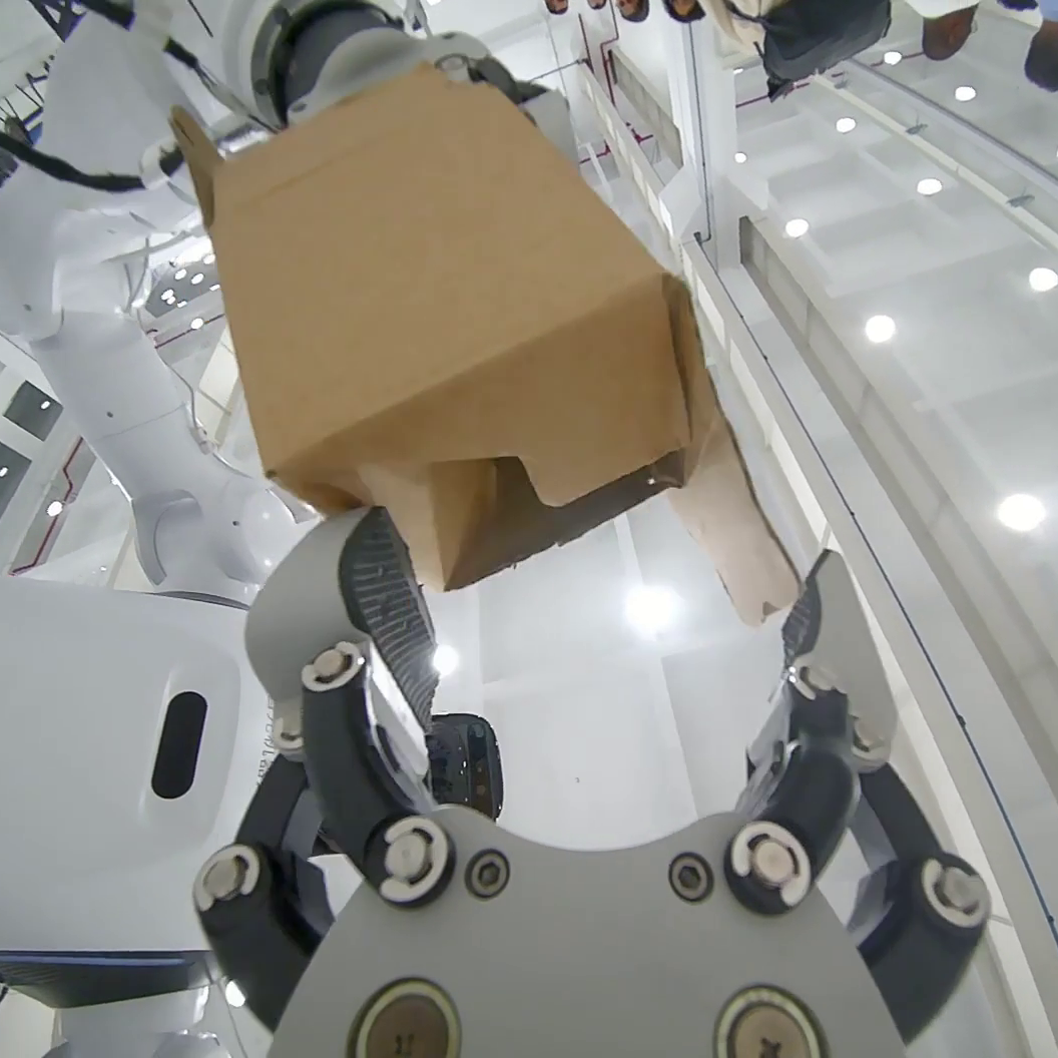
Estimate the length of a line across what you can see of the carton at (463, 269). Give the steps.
True size ≈ 13.4 cm
Opposite edges: (412, 68), (536, 552)
Size in the image = √((536 - 412)² + (552 - 68)²) = 500 px
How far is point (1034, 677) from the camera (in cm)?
341.9
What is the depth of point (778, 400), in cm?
481.4
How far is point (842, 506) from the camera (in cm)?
414.4
